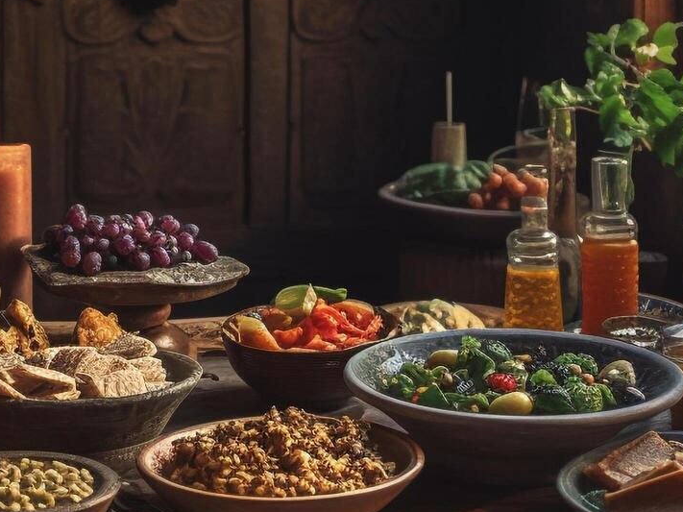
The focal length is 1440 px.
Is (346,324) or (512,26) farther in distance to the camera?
(512,26)

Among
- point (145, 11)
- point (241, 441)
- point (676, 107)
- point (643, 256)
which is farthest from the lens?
point (145, 11)

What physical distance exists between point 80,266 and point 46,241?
140mm

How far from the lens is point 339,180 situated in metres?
5.41

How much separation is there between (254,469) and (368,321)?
24.9 inches

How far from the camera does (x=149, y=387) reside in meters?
2.03

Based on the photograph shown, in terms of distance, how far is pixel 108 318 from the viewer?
96.0 inches

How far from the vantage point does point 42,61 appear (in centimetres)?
520

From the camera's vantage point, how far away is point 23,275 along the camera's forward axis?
8.57ft

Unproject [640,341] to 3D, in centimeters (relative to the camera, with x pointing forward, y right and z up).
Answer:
(238, 49, -14)

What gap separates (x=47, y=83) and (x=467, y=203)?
1.79 meters

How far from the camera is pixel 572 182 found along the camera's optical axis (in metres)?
2.76

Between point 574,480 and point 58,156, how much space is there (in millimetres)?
3666

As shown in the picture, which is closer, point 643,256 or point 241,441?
point 241,441

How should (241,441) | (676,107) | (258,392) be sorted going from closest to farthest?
(241,441)
(258,392)
(676,107)

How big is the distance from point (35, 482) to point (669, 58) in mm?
1864

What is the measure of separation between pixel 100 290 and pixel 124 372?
47 centimetres

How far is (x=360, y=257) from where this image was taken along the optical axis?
5434mm

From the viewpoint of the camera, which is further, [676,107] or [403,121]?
[403,121]

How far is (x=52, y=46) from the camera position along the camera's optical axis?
5.19 m

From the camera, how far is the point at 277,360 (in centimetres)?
229

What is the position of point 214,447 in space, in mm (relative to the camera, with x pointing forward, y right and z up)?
(1893, -167, -251)

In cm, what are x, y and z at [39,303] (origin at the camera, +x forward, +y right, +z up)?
(539, -113, -18)
